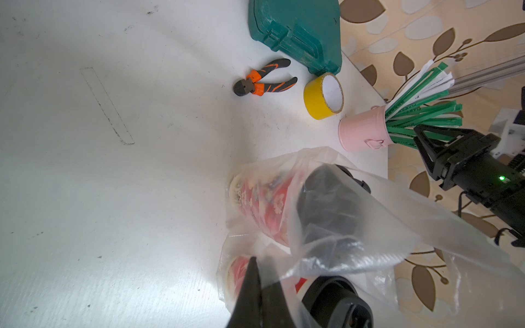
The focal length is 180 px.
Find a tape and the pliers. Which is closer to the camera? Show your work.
Tape: at (323, 90), depth ≈ 42.9 cm
Pliers: at (247, 85), depth ≈ 31.8 cm
Comparison: 31.8 < 42.9
Closer to the camera: pliers
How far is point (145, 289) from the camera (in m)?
0.219
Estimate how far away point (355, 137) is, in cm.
46.6
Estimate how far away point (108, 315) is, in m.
0.197
